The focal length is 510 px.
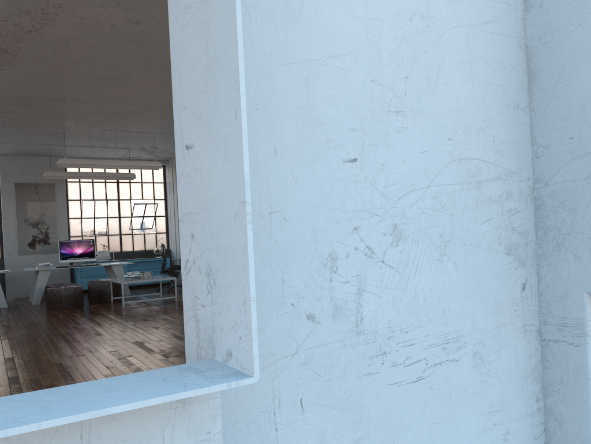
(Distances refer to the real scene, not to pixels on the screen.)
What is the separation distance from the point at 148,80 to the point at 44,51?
1430 millimetres

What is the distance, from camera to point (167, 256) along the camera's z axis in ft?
43.2

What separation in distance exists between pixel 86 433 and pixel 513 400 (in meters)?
1.46

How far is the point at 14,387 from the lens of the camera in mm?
4167

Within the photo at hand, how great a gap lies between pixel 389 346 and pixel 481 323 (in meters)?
0.41

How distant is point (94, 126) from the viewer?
929 centimetres

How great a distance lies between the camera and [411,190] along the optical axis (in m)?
1.56

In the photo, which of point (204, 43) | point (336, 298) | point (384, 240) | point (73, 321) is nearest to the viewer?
point (204, 43)

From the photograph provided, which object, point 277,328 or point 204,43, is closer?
point 204,43

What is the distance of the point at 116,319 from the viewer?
7641mm

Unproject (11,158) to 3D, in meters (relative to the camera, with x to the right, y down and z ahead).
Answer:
(-6.49, -1.77, 11.69)

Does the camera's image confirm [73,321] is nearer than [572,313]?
No

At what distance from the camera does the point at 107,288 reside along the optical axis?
9.99 m

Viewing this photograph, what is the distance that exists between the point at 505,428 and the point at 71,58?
5868 mm

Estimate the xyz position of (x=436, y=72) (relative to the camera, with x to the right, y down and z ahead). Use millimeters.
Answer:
(451, -522, 1633)

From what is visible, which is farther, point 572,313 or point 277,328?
point 572,313

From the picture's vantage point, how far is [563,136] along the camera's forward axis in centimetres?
178

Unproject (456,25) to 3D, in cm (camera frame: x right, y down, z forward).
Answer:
(53, -70, 169)

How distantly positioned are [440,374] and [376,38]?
1.04 metres

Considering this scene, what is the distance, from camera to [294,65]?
1.36 meters

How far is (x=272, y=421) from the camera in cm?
130

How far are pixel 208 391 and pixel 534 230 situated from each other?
1486 mm

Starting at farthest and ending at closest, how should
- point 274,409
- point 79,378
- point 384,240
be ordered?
1. point 79,378
2. point 384,240
3. point 274,409
